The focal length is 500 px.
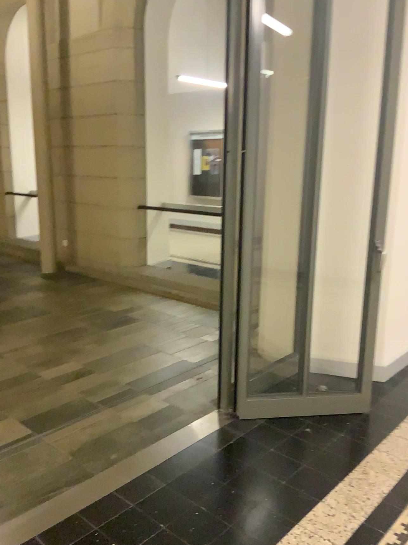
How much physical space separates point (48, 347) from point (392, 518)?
9.32ft

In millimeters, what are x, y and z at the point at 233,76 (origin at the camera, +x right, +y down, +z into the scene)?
(152, -1013, 2609)

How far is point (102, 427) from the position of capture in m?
2.88

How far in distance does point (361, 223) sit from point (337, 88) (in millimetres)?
903

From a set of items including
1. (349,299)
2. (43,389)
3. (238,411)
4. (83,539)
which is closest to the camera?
(83,539)

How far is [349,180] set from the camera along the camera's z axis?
3.41 metres

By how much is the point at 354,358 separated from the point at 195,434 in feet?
4.62

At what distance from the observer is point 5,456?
2580mm

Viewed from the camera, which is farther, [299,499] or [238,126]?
[238,126]

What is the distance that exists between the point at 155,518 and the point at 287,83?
111 inches

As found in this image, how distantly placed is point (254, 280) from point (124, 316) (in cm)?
235

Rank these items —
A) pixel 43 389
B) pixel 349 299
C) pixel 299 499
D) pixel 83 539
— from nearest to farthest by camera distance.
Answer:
pixel 83 539 → pixel 299 499 → pixel 43 389 → pixel 349 299

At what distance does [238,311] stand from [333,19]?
1.98 metres

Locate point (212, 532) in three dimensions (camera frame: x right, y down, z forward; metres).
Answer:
(0.03, 1.08, 2.11)

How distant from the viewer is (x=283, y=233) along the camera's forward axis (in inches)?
146

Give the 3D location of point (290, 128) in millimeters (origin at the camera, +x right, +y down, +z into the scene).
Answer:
(611, -1017, 3577)

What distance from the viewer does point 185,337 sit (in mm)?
4393

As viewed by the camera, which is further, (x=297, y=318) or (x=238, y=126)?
(x=297, y=318)

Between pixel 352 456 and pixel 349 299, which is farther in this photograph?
pixel 349 299

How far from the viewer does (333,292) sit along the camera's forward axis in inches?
142

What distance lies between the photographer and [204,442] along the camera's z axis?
2.76 m

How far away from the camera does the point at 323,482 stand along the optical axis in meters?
2.44

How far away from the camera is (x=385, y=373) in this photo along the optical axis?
11.8ft
